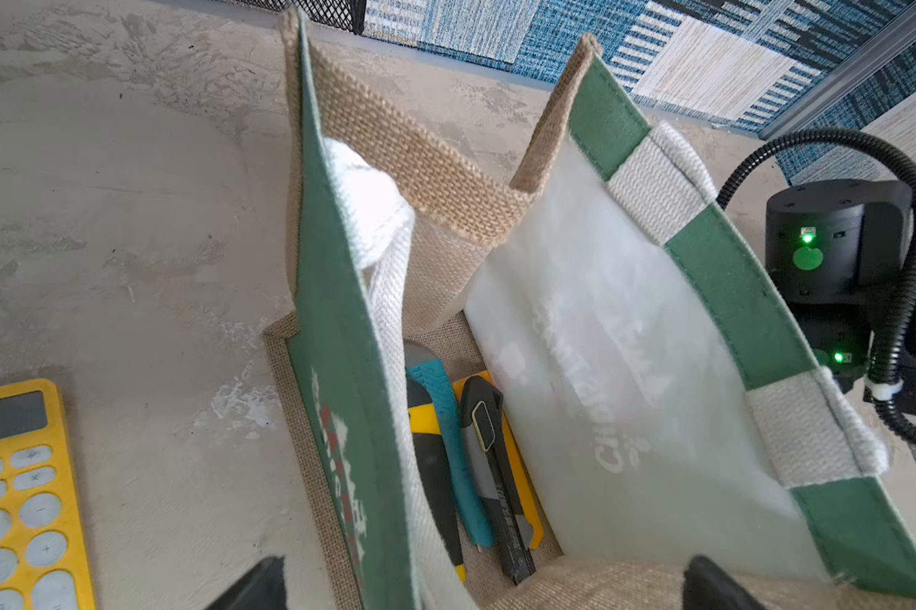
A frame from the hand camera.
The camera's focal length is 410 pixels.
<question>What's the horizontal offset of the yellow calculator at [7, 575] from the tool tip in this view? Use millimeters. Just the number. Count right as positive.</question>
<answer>-243</answer>
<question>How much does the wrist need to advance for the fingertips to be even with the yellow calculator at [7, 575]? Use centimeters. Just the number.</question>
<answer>7.2</answer>
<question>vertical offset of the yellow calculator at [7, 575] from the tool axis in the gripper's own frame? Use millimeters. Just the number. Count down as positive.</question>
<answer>103</answer>
